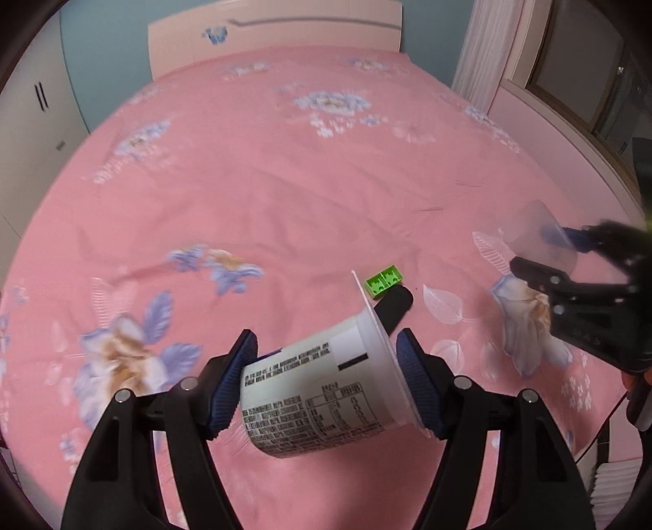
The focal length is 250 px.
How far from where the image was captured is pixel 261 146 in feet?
1.513

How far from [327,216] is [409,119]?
0.457 metres

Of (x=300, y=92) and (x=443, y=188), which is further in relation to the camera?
(x=300, y=92)

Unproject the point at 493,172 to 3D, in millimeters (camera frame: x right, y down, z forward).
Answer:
(397, -237, 470)

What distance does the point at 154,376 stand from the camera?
22.3 centimetres

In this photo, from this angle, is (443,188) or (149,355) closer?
(149,355)

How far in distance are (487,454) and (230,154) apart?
0.639 m

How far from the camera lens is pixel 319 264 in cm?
31.8

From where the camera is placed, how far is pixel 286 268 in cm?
31.1

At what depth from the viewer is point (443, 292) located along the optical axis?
303 mm

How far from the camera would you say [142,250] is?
0.305 metres

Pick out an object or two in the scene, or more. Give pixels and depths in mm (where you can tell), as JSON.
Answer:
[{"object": "green toy brick", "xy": [385, 279], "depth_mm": 292}, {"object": "pink floral bedspread", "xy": [285, 183], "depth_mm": 397}, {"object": "headboard", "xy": [273, 36]}, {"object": "black foam cylinder", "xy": [393, 307], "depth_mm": 272}, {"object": "white printed yogurt cup", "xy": [321, 395], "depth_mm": 71}]

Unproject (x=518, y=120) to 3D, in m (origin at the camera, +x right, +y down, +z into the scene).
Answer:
(1.245, -0.986, 1.046)

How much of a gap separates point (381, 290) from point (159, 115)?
0.956m

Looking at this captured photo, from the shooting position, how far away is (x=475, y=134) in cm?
58.1

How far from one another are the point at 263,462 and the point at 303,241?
0.901ft

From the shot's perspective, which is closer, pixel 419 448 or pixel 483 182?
pixel 419 448

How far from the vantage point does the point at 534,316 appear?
28.5 centimetres
